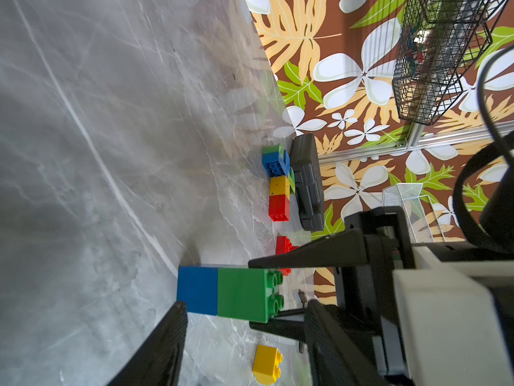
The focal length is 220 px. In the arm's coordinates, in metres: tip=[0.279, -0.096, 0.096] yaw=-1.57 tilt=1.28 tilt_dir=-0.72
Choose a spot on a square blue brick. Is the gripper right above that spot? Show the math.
Square blue brick: at (197, 282)
Going straight down, the gripper lands at: (114, 303)
Error right in the picture ≈ 0.052 m
Error up in the picture ≈ 0.009 m
Picture right, in the arm's axes = (cos(yaw), sin(yaw)) = (cos(-1.57), sin(-1.57)) = (0.001, -1.000)
Picture up, in the arm's axes = (-sin(yaw), cos(yaw)) = (1.000, 0.001)
Move = error right × picture right + error up × picture up = 0.052 × (0.001, -1.000) + 0.009 × (1.000, 0.001) = (0.009, -0.052) m
New position = tip + move = (0.279, -0.096) + (0.009, -0.052) = (0.288, -0.148) m
Distance to move = √(0.009² + (-0.052)²) = 0.053 m
Lined up (within 0.02 m)? 0.053 ≥ 0.02, so no
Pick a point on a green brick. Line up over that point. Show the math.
Green brick: at (250, 299)
Going straight down, the gripper lands at: (114, 303)
Error right in the picture ≈ 0.051 m
Error up in the picture ≈ -0.001 m
Picture right, in the arm's axes = (cos(yaw), sin(yaw)) = (cos(-1.57), sin(-1.57)) = (0.001, -1.000)
Picture up, in the arm's axes = (-sin(yaw), cos(yaw)) = (1.000, 0.001)
Move = error right × picture right + error up × picture up = 0.051 × (0.001, -1.000) + (-0.001) × (1.000, 0.001) = (-0.001, -0.051) m
New position = tip + move = (0.279, -0.096) + (-0.001, -0.051) = (0.278, -0.147) m
Distance to move = √((-0.001)² + (-0.051)²) = 0.051 m
Lined up before moving (within 0.02 m)? 0.051 ≥ 0.02, so no
